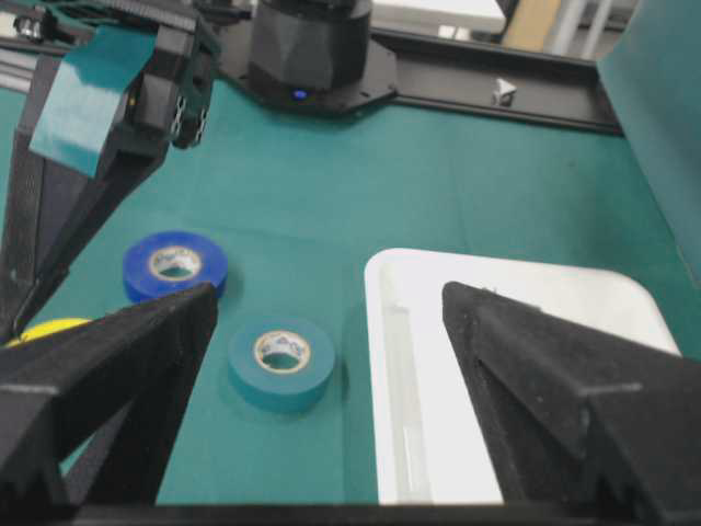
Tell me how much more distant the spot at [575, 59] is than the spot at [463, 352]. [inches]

29.0 inches

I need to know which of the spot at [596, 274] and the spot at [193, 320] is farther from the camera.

The spot at [596, 274]

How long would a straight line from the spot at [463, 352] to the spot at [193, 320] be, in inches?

2.1 inches

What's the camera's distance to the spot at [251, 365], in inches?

17.8 inches

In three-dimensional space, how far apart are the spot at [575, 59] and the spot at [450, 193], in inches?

13.7 inches

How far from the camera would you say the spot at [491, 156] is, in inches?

28.2 inches

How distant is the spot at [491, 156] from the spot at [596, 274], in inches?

8.5 inches

